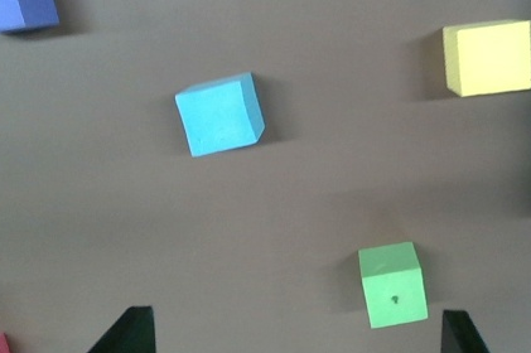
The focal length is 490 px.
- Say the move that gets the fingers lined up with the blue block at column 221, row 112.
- Left: 8.9 cm and up: 5.4 cm.
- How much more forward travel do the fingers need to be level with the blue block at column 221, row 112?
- 28.8 cm.
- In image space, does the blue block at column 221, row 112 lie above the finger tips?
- Yes.
